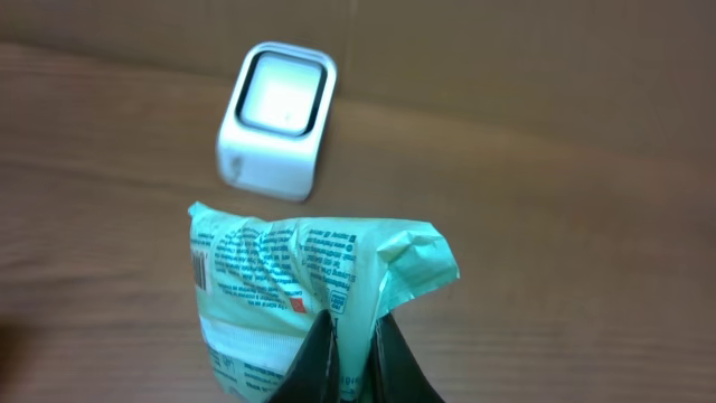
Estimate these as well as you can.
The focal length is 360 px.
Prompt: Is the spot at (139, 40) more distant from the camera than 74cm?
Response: nope

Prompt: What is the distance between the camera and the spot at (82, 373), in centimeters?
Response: 25.8

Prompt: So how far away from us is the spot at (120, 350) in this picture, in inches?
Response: 10.6

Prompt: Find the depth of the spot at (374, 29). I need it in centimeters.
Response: 38.6

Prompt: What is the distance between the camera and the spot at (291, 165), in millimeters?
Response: 324

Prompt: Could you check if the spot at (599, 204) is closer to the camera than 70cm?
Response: yep

